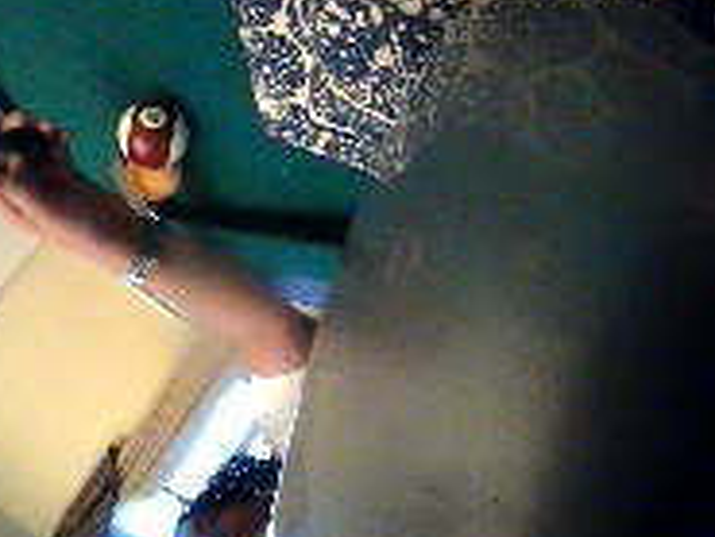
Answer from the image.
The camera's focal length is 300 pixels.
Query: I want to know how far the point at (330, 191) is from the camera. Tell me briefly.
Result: About 0.7 ft from the camera.
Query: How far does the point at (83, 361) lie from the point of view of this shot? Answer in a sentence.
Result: It's 5.9 ft away.
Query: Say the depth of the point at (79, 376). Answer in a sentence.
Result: The camera is 5.8 ft from the point at (79, 376).
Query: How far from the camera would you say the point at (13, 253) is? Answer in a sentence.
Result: That's 4.7 ft.
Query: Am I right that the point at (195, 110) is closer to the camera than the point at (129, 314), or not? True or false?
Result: True.
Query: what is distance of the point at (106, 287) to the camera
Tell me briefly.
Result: 6.4 ft from the camera.
